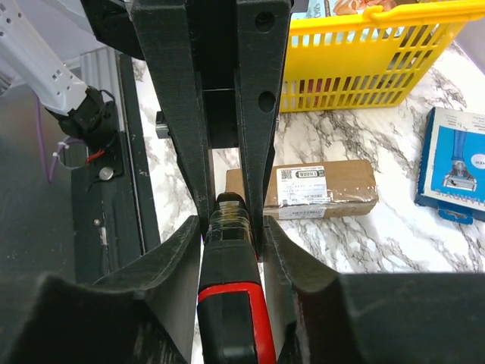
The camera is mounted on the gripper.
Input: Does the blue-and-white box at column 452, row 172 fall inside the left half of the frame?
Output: no
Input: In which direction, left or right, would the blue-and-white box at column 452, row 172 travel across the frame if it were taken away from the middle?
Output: right
